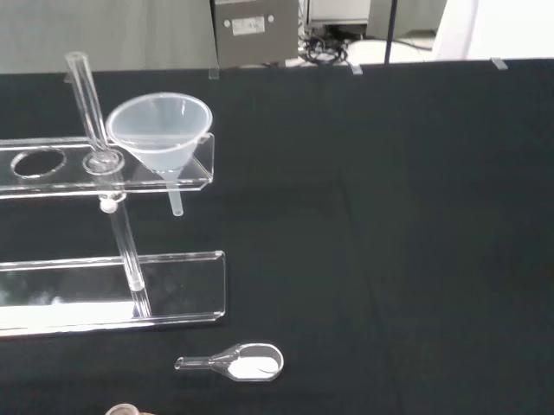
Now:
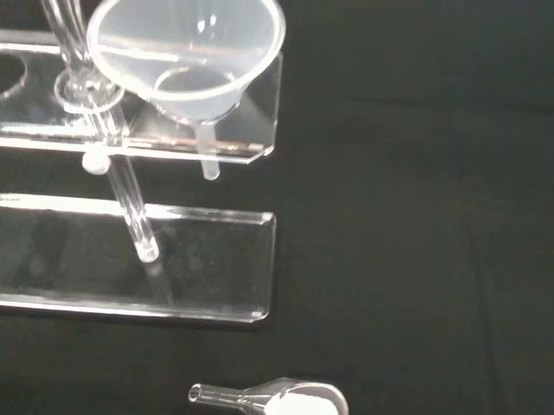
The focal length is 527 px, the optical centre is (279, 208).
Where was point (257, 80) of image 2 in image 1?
[200, 148]
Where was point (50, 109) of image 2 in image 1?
[80, 174]
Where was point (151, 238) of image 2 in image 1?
[139, 273]
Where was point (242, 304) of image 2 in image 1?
[207, 310]
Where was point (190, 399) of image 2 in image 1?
[176, 367]
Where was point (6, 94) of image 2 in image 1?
[53, 170]
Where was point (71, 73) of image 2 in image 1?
[93, 154]
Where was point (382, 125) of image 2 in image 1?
[295, 189]
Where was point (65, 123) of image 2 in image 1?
[89, 180]
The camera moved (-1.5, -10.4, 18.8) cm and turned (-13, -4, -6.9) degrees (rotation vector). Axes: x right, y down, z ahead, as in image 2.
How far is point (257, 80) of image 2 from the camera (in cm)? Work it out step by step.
In image 1: (200, 148)
Lens distortion: small
Without the rotation = (200, 148) rotated by (13, 4, 6.9) degrees = (250, 15)
Shift in y = 15 − 80 = -65 px
Pixels from centre = 15 − 208 = -193 px
Depth = (focal length × move down − pixels from centre × move ahead) / shift = (527 × (-10.4) − (-193) × 18.8) / (-65) = (-5480.8 − (-3628.4)) / (-65) = -1852.4 / (-65) = 28.5 cm
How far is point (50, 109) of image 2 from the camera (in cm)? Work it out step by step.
In image 1: (80, 174)
Lens distortion: small
Without the rotation = (80, 174) rotated by (13, 4, 6.9) degrees = (126, 30)
Shift in y = 30 − 109 = -79 px
Pixels from centre = 30 − 208 = -178 px
Depth = (focal length × move down − pixels from centre × move ahead) / shift = (527 × (-10.4) − (-178) × 18.8) / (-79) = (-5480.8 − (-3346.4)) / (-79) = -2134.4 / (-79) = 27.0 cm
